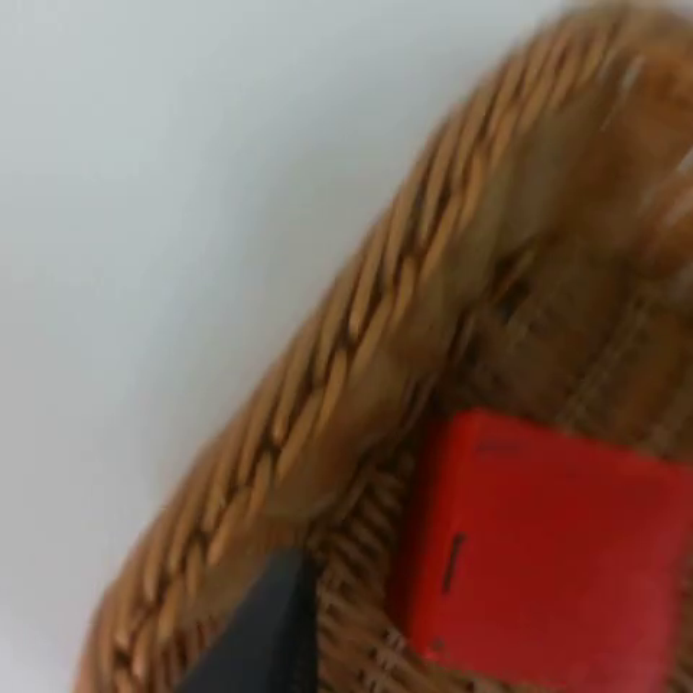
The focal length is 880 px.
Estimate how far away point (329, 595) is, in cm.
22.5
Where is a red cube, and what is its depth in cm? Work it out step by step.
Pixel: (539, 573)
Opposite edges: (406, 526), (680, 589)
Apparent size = √((680 - 406)² + (589 - 526)²) = 281 px
Actual size ≈ 6.0 cm
Depth = focal length × actual size / apparent size = 880 × 6.0 / 281 = 18.8 cm
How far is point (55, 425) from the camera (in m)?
0.23
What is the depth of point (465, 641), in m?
0.18
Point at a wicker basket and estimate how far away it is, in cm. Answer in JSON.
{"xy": [576, 267], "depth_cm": 23.2}
